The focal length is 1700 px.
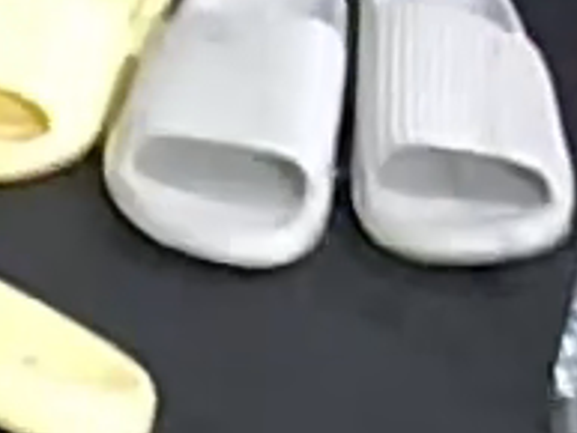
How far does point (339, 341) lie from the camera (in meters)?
0.76

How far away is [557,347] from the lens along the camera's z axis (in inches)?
29.43

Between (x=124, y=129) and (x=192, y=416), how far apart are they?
0.19 metres

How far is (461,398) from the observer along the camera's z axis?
0.73 meters

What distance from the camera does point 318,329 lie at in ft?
2.52

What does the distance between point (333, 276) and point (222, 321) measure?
0.07 m

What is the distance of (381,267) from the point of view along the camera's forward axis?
0.83 m

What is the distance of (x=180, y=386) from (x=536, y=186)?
21.9 cm

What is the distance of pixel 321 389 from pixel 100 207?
0.18 meters

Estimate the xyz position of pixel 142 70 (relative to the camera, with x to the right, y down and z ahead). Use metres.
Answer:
(-0.076, -0.076, 0.884)

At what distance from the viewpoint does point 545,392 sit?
734 mm

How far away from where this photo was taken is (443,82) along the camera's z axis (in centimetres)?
86.4

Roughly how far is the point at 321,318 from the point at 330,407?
0.07 m

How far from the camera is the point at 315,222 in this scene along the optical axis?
2.737 ft

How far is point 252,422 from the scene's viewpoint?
0.72 metres

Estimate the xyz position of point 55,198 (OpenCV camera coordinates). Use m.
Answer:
(-0.118, -0.009, 0.853)

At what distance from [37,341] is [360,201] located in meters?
0.20

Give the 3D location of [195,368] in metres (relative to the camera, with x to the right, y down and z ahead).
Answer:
(-0.040, 0.067, 0.739)
